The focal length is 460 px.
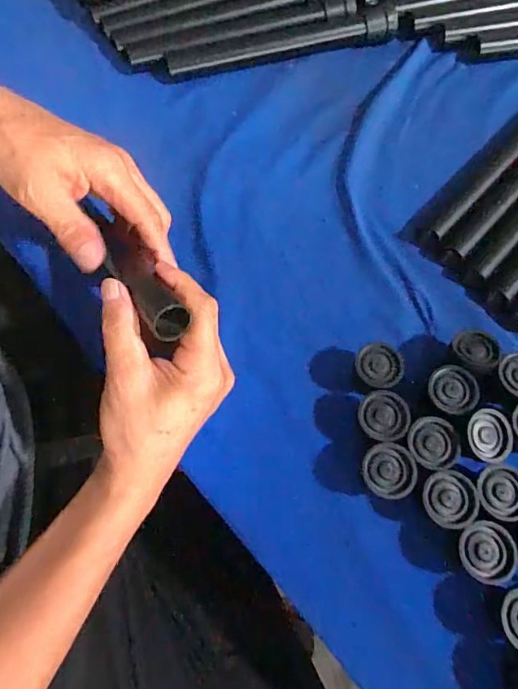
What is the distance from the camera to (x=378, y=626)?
288mm

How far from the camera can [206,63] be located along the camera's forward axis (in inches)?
18.30

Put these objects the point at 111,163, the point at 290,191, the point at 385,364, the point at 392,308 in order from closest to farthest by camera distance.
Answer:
1. the point at 111,163
2. the point at 385,364
3. the point at 392,308
4. the point at 290,191

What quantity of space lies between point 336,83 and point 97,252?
0.323m

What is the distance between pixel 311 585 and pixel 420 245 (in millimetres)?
281

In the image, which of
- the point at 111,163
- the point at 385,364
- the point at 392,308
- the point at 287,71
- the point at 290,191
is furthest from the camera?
the point at 287,71

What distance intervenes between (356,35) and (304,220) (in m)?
0.230

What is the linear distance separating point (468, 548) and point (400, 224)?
0.263m

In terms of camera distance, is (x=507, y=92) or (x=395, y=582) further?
(x=507, y=92)

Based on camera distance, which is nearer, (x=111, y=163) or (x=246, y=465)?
(x=111, y=163)

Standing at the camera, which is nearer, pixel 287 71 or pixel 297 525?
pixel 297 525

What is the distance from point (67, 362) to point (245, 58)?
0.357 m

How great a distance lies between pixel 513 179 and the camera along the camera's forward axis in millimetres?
407

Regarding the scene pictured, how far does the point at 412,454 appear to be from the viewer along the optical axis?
305mm

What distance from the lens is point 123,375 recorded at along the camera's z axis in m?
0.277

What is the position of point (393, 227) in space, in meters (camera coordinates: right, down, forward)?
(0.121, -0.105, 0.404)

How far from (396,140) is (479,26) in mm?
177

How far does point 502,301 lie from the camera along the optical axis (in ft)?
1.184

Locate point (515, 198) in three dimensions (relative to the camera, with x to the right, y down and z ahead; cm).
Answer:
(23.0, -13.1, 39.9)

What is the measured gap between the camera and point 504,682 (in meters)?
0.277

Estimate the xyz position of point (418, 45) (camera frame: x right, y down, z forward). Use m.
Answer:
(0.171, -0.320, 0.480)

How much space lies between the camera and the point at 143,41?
18.46 inches

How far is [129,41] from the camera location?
469 millimetres
